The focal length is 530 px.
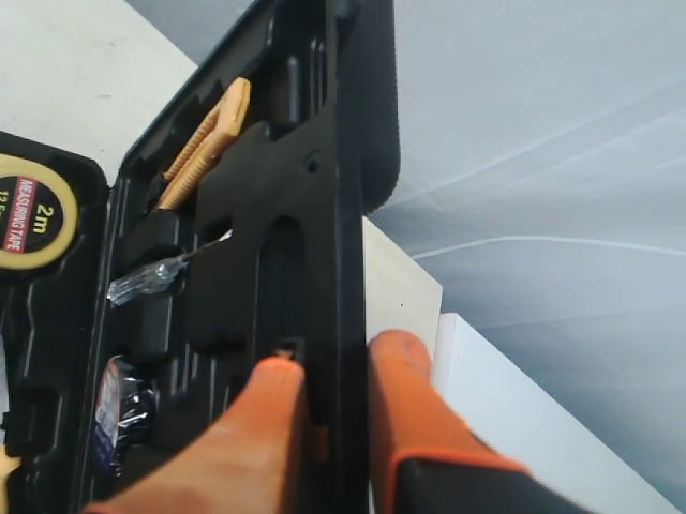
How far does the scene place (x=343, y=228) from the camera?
0.364 feet

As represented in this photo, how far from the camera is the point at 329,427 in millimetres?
101

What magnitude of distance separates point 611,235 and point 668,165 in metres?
0.10

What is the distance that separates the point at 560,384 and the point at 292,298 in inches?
31.93

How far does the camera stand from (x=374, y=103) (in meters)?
0.12

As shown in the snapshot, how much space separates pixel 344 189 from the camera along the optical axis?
11.3 cm

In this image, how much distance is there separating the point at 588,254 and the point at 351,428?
530mm

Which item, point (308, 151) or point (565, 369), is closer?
point (308, 151)

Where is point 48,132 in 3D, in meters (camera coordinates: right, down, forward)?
(-0.175, -0.062, 0.319)

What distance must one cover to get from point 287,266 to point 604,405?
0.86m

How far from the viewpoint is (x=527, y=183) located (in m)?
0.51

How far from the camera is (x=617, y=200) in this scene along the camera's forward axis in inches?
19.35

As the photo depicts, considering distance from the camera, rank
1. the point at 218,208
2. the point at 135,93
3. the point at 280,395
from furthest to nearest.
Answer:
1. the point at 135,93
2. the point at 218,208
3. the point at 280,395

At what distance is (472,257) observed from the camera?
629 millimetres

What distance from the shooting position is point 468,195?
544mm

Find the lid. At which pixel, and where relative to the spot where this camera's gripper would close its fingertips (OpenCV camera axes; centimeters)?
[311, 192], offset (-0.6, -4.2, -0.1)

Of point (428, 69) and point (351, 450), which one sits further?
point (428, 69)

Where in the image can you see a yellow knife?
[208,135]

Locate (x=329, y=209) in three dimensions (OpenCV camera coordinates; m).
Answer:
(-0.003, -0.006, 0.113)
